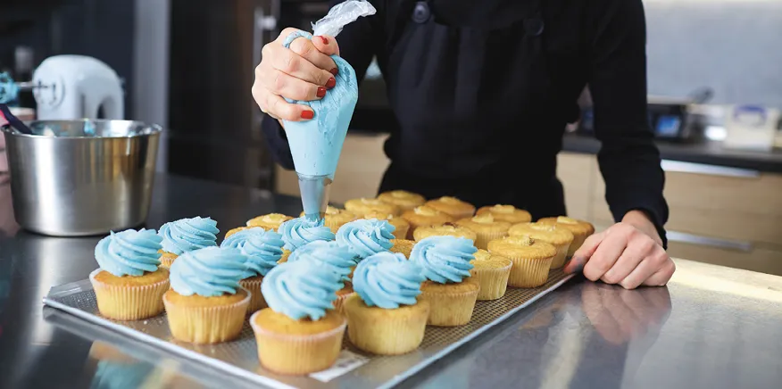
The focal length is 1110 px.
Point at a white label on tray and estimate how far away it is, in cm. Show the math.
Position in the image: (341, 366)
Edges: (312, 377), (366, 357)
Size in pixels = sqrt((366 - 312)^2 + (377 - 357)^2) = 58 px
Actual size: about 4.3 cm
Depth = focal length * actual size / size in pixels = 1110 * 4.3 / 58 = 82.3 cm
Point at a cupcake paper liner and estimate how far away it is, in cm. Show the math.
Position in the image: (297, 350)
Edges: (258, 349), (340, 350)
Size in pixels = sqrt((340 - 258)^2 + (350 - 349)^2) = 82 px
Actual size: about 6.0 cm
Depth = focal length * actual size / size in pixels = 1110 * 6.0 / 82 = 81.2 cm
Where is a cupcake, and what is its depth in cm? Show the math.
Position in the image: (299, 318)
Edges: (292, 374), (306, 260)
Size in pixels = sqrt((306 - 292)^2 + (374 - 260)^2) = 115 px
Actual size: about 8.5 cm
Depth = focal length * actual size / size in pixels = 1110 * 8.5 / 115 = 82.0 cm
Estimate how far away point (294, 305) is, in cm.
82.1
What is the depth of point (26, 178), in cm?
114.6
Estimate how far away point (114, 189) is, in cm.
117.0
